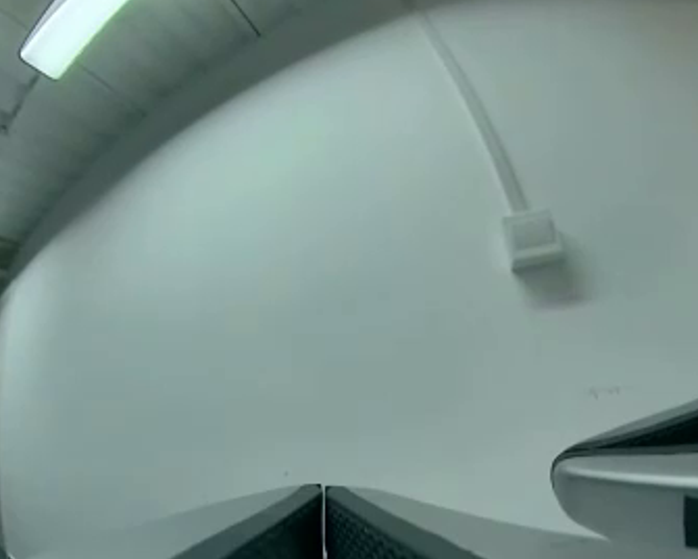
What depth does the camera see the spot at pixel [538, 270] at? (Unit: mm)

516 mm

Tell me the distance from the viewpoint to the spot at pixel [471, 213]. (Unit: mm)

598 mm

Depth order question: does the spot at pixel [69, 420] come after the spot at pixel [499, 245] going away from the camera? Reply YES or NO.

YES

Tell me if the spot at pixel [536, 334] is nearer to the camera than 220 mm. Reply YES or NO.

NO

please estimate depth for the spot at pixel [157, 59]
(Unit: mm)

1210 mm

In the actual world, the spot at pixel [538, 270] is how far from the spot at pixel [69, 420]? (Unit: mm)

1633 mm

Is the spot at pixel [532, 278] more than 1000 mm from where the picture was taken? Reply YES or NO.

NO

